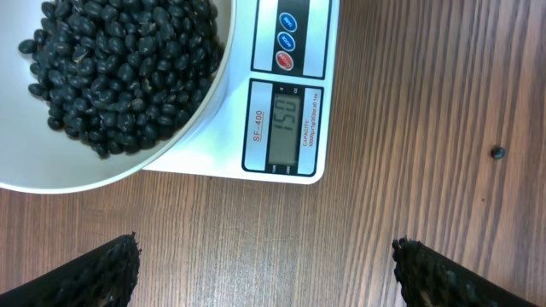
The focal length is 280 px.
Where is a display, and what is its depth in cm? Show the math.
Location: (283, 144)
Opposite edges: (282, 164), (288, 96)
Span in pixels = sqrt((288 - 282)**2 + (164 - 96)**2) = 68 px
Actual span ~ 5.0 cm
Depth = focal length * actual span / span in pixels = 280 * 5.0 / 68 = 20.6 cm
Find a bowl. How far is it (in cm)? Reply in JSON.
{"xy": [49, 165], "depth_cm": 14.9}
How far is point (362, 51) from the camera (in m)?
0.218
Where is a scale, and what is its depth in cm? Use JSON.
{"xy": [260, 143], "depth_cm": 20.3}
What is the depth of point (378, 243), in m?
0.221
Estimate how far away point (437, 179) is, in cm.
21.9
